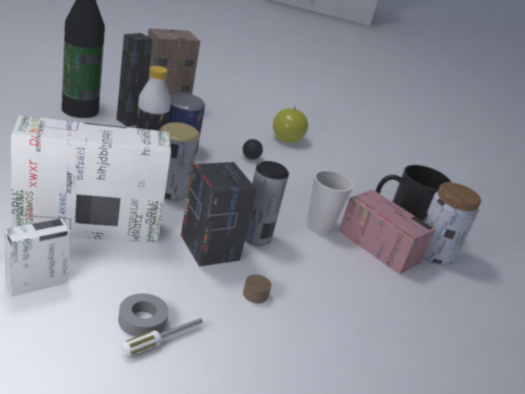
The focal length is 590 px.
I'd like the distance from the camera to the screwdriver seen at (152, 339).
About 72.1 centimeters.
What is the distance between the camera and the spot at pixel (129, 345)?
About 70.3 centimeters.
Estimate the camera's range to the jar seen at (450, 222).
About 97.9 centimeters.
In this picture, how far from the camera is the box seen at (133, 75)?
About 117.5 centimeters.
Which one is farther, camera-wise: the spot at pixel (365, 342) or the spot at pixel (271, 47)?
The spot at pixel (271, 47).
In this picture, how far from the camera is the spot at pixel (378, 201)?
About 102.7 centimeters.
what depth is the spot at pixel (264, 292) at
About 83.6 centimeters.
